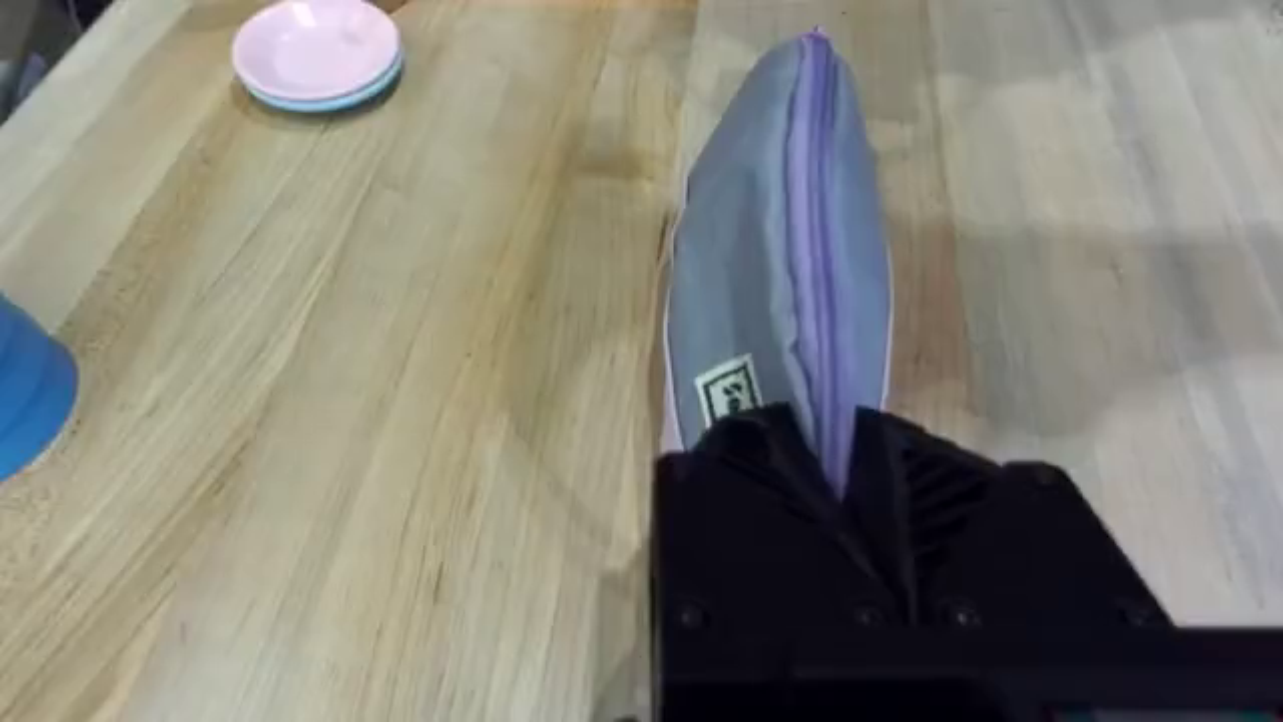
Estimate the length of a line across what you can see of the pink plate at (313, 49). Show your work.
Actual size ≈ 7.8 cm
Opposite edges: (233, 50), (397, 50)
Apparent size = 397 − 233 = 164 px
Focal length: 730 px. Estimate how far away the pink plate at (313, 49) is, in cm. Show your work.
Distance from the camera = focal length × actual size / apparent size = 730 × 7.8 / 164 = 34.7 cm
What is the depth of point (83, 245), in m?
0.310
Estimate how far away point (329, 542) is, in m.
0.250
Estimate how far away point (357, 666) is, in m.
0.230
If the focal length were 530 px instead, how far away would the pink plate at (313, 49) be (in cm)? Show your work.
Distance from the camera = focal length × actual size / apparent size = 530 × 7.8 / 164 = 25.2 cm
